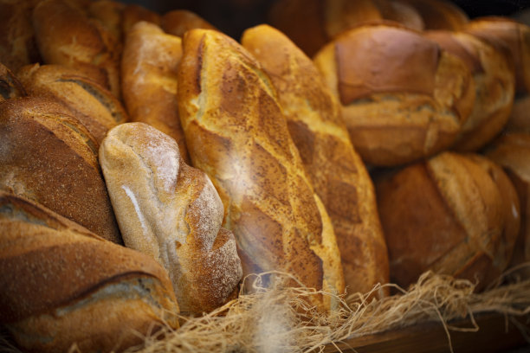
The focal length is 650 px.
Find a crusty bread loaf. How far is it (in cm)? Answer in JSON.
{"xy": [255, 164], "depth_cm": 69.4}
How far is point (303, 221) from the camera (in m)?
0.704
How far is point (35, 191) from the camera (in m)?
0.591
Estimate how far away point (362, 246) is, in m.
0.778
